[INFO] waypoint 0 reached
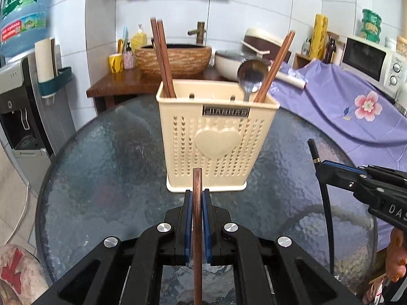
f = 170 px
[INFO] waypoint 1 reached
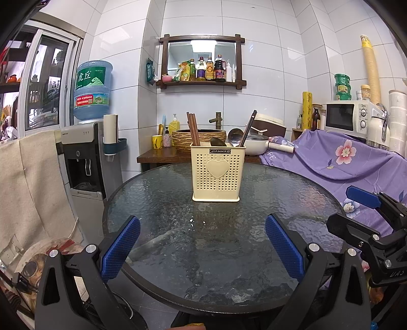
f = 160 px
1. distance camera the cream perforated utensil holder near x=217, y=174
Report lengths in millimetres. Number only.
405
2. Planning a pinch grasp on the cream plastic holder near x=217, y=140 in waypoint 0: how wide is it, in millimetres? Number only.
130
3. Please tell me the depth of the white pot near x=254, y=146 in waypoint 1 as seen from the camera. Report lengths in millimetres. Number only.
926
